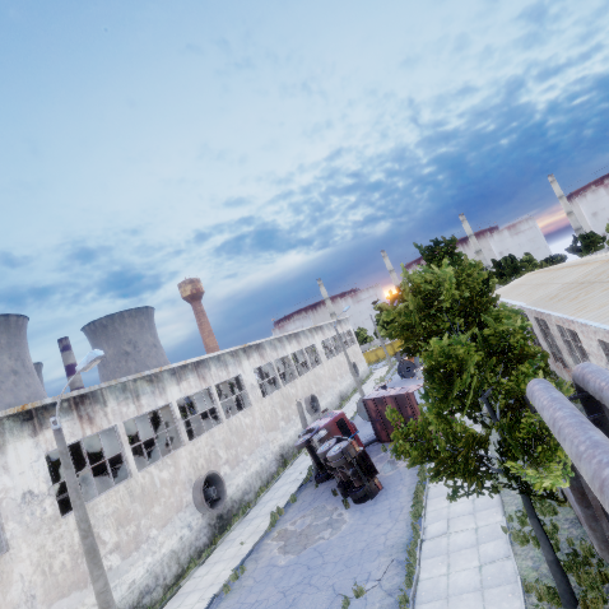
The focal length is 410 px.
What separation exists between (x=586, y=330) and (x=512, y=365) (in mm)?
7317

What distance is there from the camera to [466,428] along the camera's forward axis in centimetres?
1046

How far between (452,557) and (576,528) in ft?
12.7

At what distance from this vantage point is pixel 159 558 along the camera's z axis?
2105cm

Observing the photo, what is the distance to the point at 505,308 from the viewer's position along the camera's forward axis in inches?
424

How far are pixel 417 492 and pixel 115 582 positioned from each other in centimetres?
1323

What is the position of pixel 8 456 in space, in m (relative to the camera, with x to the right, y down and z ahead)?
(-11.02, 5.61, 16.92)

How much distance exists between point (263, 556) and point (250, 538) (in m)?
2.94

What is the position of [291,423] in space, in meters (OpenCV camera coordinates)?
(-0.98, 10.30, 37.18)

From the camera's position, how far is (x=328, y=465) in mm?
24895

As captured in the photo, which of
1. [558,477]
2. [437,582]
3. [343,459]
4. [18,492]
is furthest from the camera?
[343,459]

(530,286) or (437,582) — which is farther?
(530,286)

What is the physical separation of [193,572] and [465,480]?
17.1 metres

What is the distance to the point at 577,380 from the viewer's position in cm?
827

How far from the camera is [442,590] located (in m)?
12.4

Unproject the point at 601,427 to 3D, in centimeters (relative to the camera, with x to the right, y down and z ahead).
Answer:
(654, 268, 872)

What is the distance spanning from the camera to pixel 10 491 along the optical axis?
16612 millimetres

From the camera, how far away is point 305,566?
56.9ft

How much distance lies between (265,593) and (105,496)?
27.2 ft

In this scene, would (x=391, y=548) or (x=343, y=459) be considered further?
(x=343, y=459)

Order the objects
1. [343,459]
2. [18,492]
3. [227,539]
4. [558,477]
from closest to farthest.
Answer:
[558,477] → [18,492] → [343,459] → [227,539]

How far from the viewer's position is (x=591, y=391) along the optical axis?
24.5 feet

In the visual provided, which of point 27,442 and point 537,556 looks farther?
point 27,442
